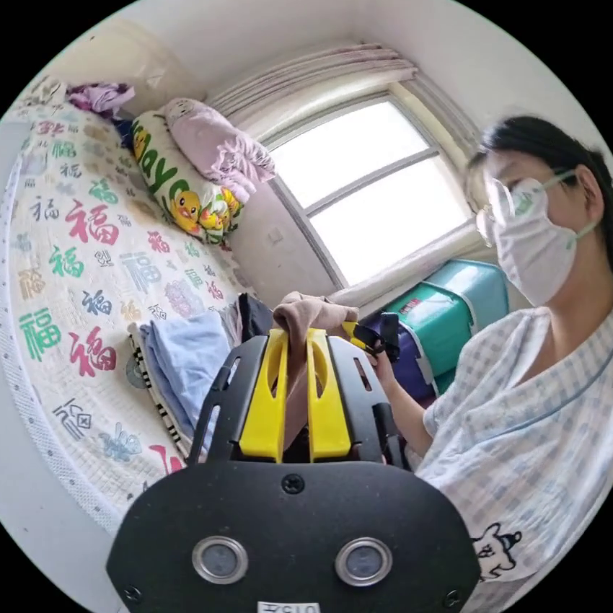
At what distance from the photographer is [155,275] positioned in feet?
2.175

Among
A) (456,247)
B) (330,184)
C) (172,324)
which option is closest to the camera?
(172,324)

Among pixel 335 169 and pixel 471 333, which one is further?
pixel 335 169

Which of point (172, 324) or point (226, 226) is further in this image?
point (226, 226)

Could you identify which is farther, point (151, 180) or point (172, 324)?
point (151, 180)

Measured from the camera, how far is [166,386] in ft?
1.402

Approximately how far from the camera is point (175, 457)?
1.188 ft

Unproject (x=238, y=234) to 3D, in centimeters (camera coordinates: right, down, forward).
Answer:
(-54.5, -59.6, 154.3)

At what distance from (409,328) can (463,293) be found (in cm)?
38.5

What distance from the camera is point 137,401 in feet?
1.198

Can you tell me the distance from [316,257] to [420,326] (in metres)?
0.918

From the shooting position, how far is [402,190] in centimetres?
160.5

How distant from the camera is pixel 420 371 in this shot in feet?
3.141

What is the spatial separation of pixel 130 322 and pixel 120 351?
107 millimetres

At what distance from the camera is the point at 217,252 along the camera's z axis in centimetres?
134.7

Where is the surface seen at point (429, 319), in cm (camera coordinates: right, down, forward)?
(65.6, 5.9, 96.9)

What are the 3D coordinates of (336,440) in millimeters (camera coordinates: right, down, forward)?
(11, 47, 61)

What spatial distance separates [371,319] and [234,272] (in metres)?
1.034

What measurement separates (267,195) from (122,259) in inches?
47.78

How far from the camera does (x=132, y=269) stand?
559 millimetres

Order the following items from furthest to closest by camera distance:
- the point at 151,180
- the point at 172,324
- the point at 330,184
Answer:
1. the point at 330,184
2. the point at 151,180
3. the point at 172,324

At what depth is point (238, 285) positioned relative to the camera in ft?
4.512

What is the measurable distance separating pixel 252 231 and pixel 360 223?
925mm
